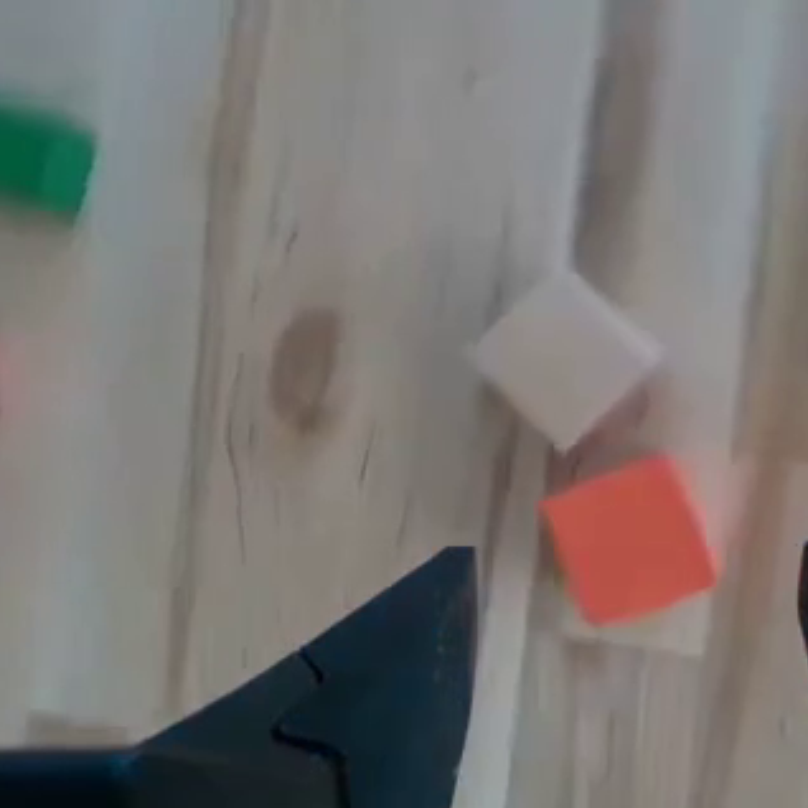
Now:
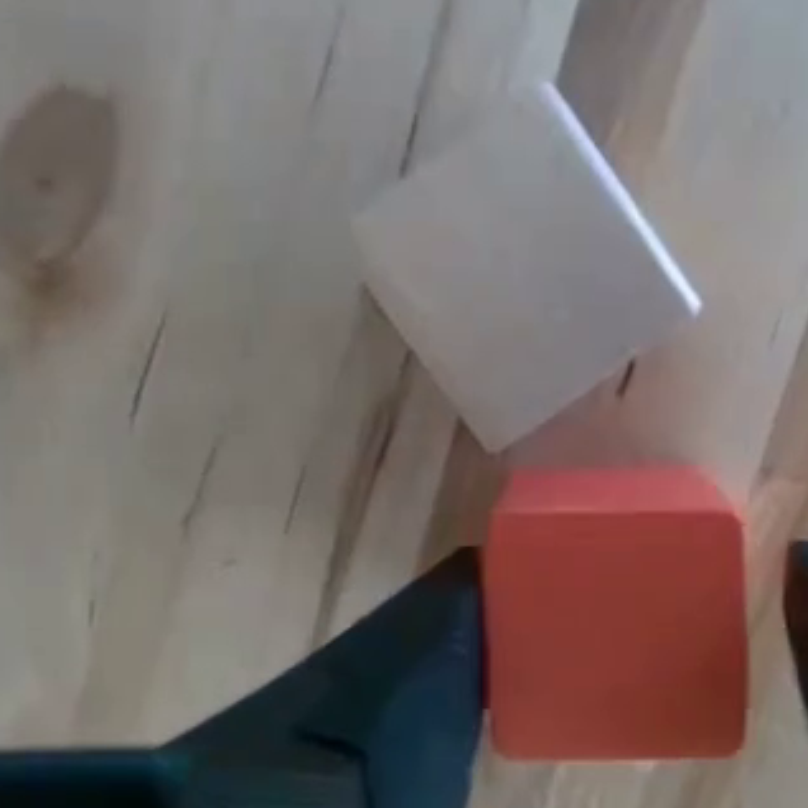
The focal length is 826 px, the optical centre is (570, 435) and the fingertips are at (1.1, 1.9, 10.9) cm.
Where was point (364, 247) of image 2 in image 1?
[478, 361]
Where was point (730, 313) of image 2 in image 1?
[695, 362]
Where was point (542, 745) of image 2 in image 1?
[610, 609]
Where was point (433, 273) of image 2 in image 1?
[520, 361]
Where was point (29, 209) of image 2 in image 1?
[294, 382]
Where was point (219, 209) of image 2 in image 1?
[396, 358]
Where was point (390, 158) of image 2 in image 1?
[488, 308]
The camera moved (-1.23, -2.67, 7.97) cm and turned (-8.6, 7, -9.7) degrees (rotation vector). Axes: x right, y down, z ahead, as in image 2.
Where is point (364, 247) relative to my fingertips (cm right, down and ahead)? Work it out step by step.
In image 1: (478, 361)
Lens distortion: small
With the camera's turn undone = (478, 361) rotated by (8.6, -7, 9.7) degrees = (396, 207)
Disparity in y = 207 - 247 = -40 px
Pixels from centre = 207 - 435 = -228 px
Depth = (focal length * move down - pixels from centre * move ahead) / disparity = (826 * (-2.67) - (-228) * 7.97) / (-40) = (-2205.42 - (-1817.16)) / (-40) = -388.26 / (-40) = 9.7 cm
Right of the camera = (x - centre x) * depth / focal length = (364 - 570) * 9.7 / 826 = -2.4 cm
Down from the camera = (y - centre y) * depth / focal length = (247 - 435) * 9.7 / 826 = -2.2 cm
From the fingertips = (right, down, depth) - fingertips = (-2.4, -2.2, 9.7) - (1.1, 1.9, 10.9) = (-3.5, -4.1, -1.2) cm
Between the fingers? no
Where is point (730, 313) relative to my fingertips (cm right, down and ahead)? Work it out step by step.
In image 1: (695, 362)
Lens distortion: small
With the camera's turn undone = (695, 362) rotated by (8.6, -7, 9.7) degrees = (616, 251)
Disparity in x = 616 - 730 = -114 px
Pixels from centre = 616 - 570 = 46 px
Depth = (focal length * move right - pixels from centre * move ahead) / disparity = (826 * (-1.23) - 46 * 7.97) / (-114) = (-1015.98 - 366.62) / (-114) = -1382.6 / (-114) = 12.1 cm
Right of the camera = (x - centre x) * depth / focal length = (730 - 570) * 12.1 / 826 = 2.3 cm
Down from the camera = (y - centre y) * depth / focal length = (313 - 435) * 12.1 / 826 = -1.8 cm
From the fingertips = (right, down, depth) - fingertips = (2.3, -1.8, 12.1) - (1.1, 1.9, 10.9) = (1.2, -3.7, 1.2) cm
Between the fingers? no
